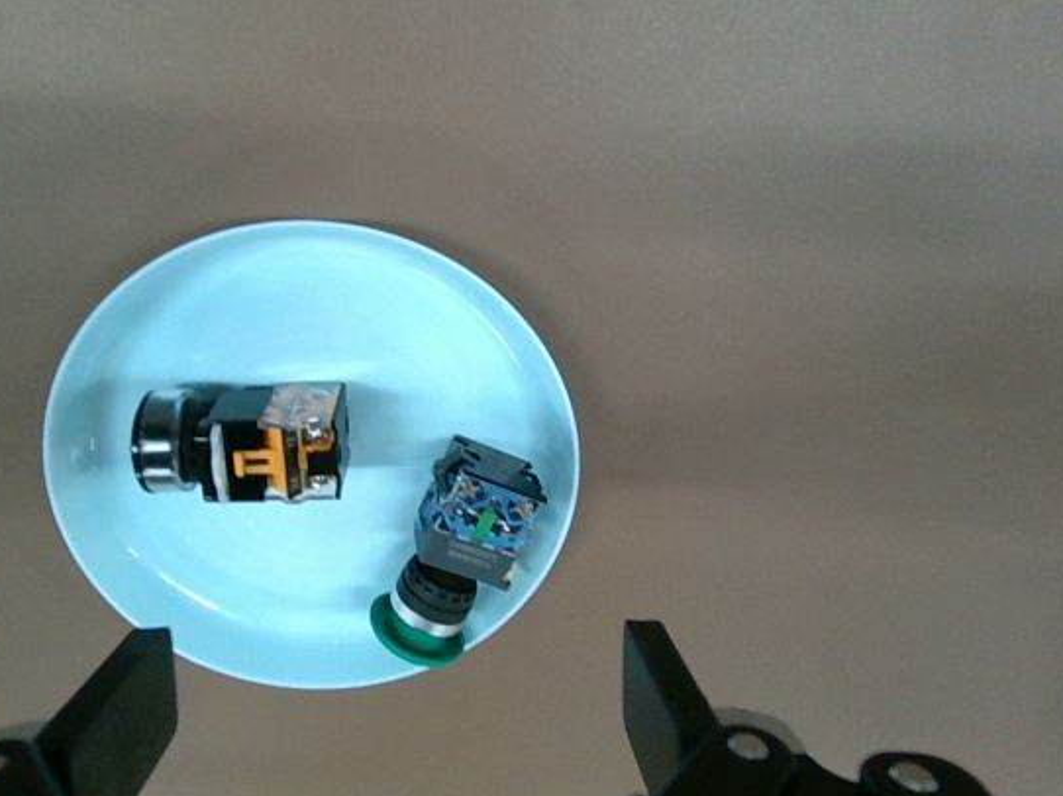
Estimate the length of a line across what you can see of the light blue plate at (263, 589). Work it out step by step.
Real span ≈ 18.5 cm
Edges: (44, 454), (577, 454)
Span in the image = 577 − 44 = 533 px
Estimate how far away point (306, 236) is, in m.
0.249
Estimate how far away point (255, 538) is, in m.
0.294
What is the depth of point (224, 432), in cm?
24.1
